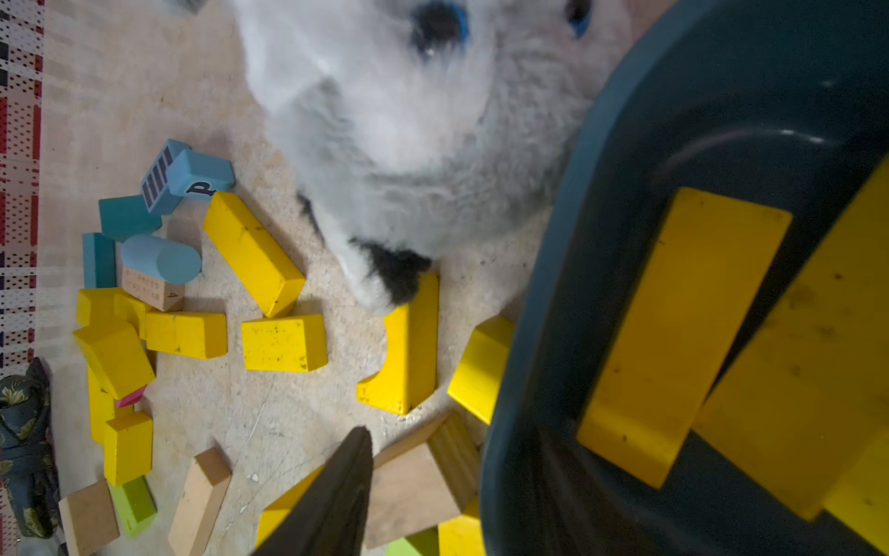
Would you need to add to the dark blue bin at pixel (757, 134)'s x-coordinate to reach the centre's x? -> no
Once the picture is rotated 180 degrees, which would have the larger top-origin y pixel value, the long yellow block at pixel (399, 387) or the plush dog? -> the plush dog
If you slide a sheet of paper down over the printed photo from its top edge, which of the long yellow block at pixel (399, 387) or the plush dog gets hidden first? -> the plush dog
